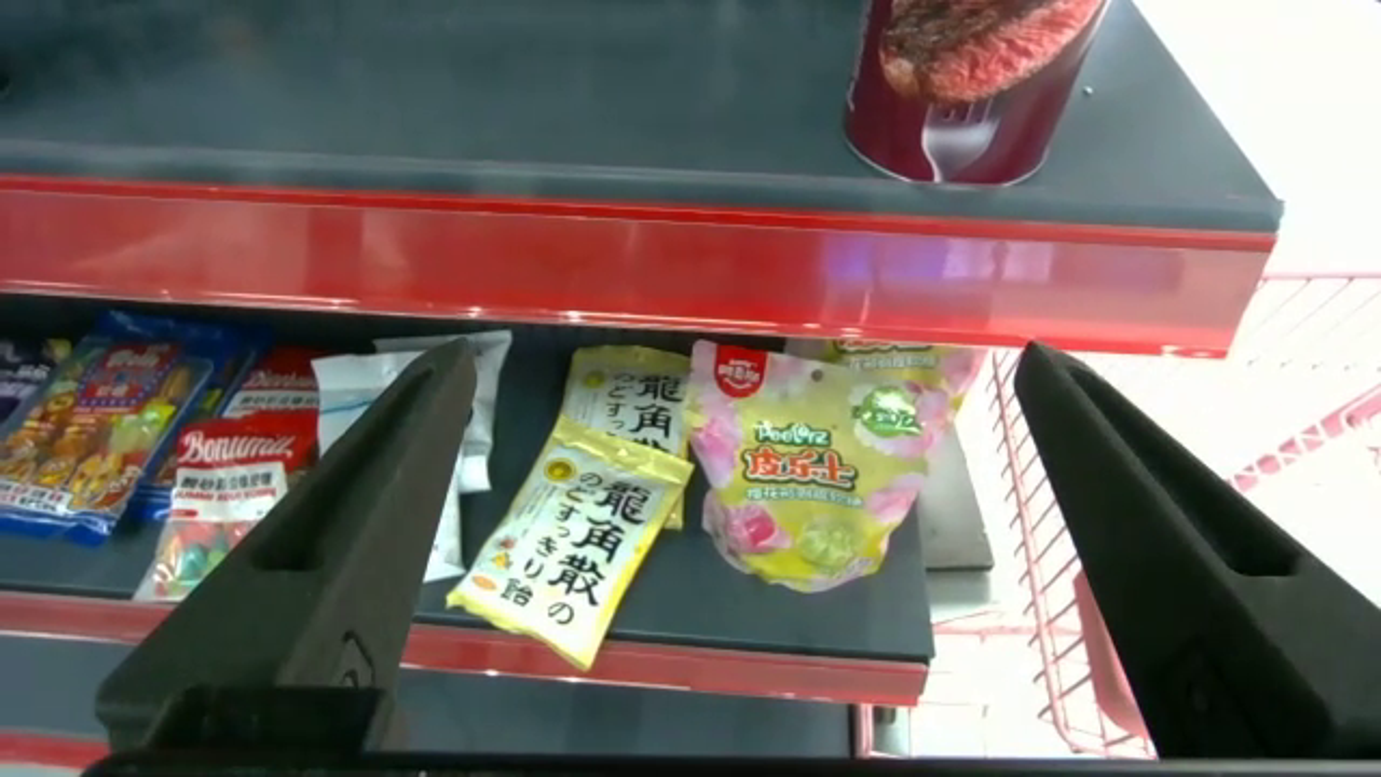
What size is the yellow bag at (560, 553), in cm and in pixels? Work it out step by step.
True span ≈ 18.1 cm
Edge pixels: (520, 630), (620, 442)
Apparent span = √((620 − 520)² + (630 − 442)²) = 213 px
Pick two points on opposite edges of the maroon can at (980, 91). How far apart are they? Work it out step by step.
True span ≈ 6.3 cm
Edge pixels: (851, 91), (1071, 91)
Apparent span = 1071 − 851 = 220 px
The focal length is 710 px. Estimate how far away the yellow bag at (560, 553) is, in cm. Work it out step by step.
Depth = focal length × true span / apparent span = 710 × 18.1 / 213 = 60.3 cm
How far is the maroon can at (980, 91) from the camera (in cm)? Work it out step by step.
Depth = focal length × true span / apparent span = 710 × 6.3 / 220 = 20.3 cm
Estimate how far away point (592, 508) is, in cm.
59.8
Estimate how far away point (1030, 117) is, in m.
0.202
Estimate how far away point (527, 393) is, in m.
0.692
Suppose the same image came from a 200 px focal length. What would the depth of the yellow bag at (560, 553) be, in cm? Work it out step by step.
Depth = focal length × true span / apparent span = 200 × 18.1 / 213 = 17.0 cm
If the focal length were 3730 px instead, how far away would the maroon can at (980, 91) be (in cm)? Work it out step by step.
Depth = focal length × true span / apparent span = 3730 × 6.3 / 220 = 106.8 cm
